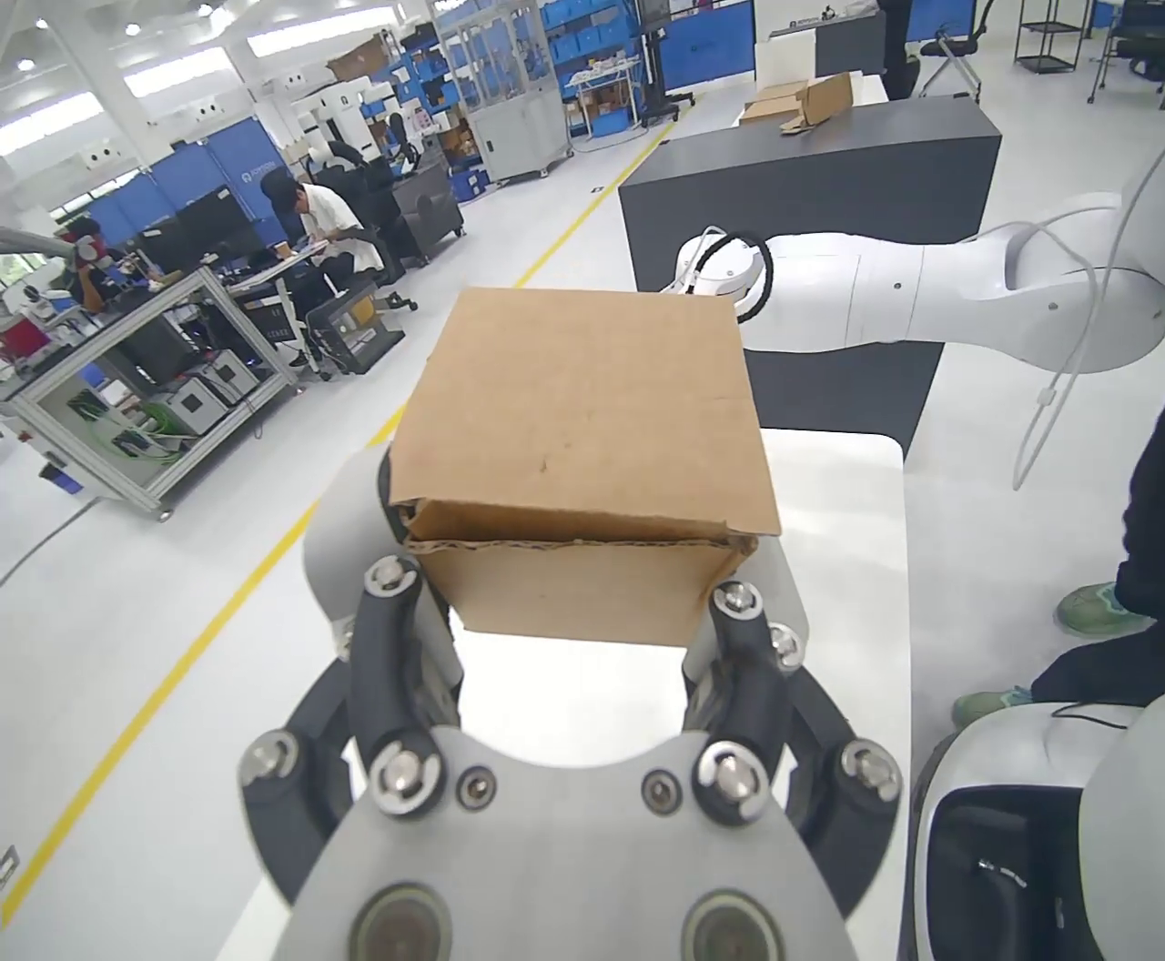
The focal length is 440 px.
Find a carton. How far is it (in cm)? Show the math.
Location: (582, 455)
Edges: (390, 453), (771, 476)
Size in pixels = √((771 - 390)² + (476 - 453)²) = 382 px
Real size ≈ 7.9 cm
Depth = focal length × real size / size in pixels = 440 × 7.9 / 382 = 9.1 cm
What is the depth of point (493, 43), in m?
4.779
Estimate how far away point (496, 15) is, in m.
4.601
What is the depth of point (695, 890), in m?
0.048
